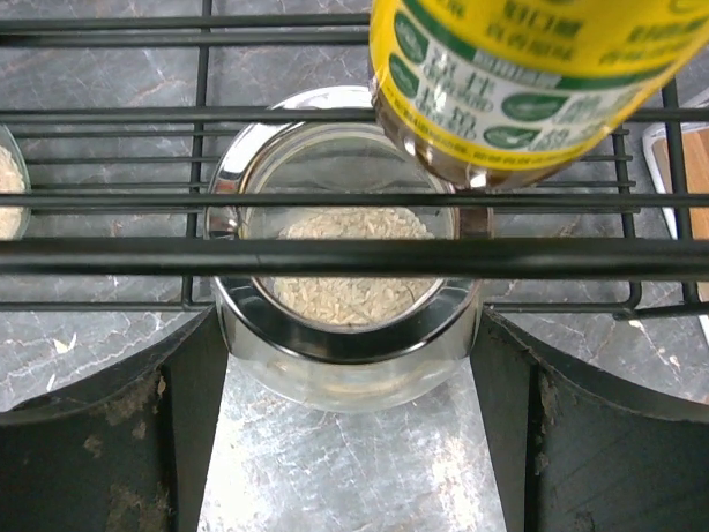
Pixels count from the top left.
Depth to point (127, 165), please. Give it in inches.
9.4 inches
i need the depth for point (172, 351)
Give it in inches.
4.1 inches
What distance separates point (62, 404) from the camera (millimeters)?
75 millimeters
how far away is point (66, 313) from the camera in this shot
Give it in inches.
9.0 inches
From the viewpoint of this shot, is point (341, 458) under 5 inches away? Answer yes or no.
no
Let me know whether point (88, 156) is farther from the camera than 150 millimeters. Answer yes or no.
yes
